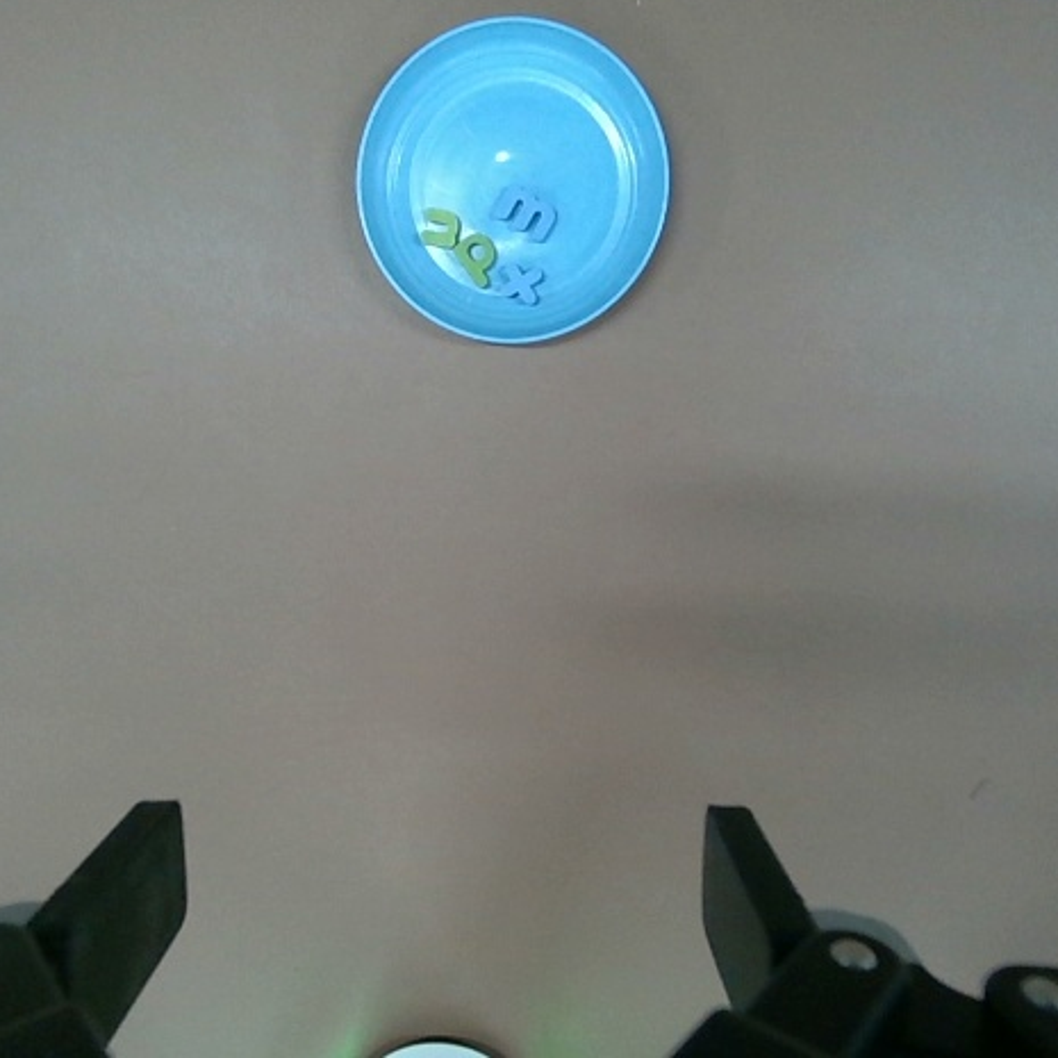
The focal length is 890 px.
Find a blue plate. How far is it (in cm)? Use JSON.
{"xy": [515, 149], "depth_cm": 57.3}
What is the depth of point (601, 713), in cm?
64.4
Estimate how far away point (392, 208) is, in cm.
57.5
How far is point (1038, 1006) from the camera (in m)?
0.093
